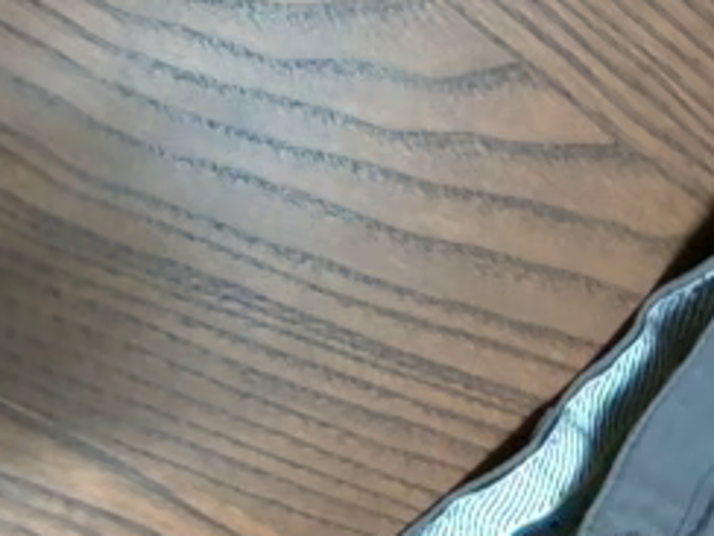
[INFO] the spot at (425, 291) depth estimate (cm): 22.3
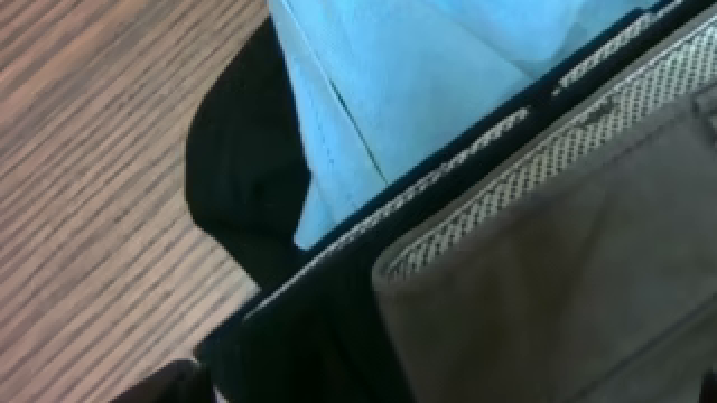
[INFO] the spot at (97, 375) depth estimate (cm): 19.3
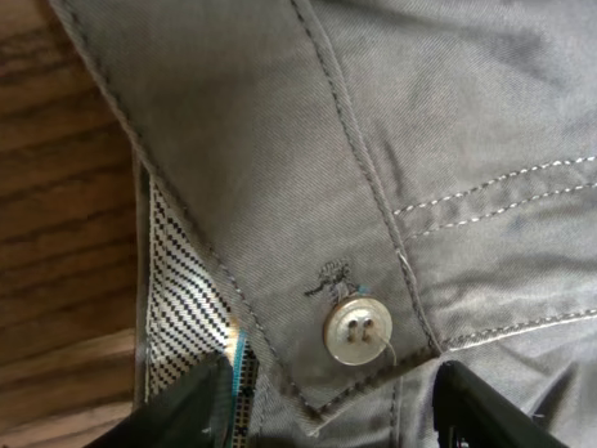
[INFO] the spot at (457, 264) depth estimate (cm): 9.3
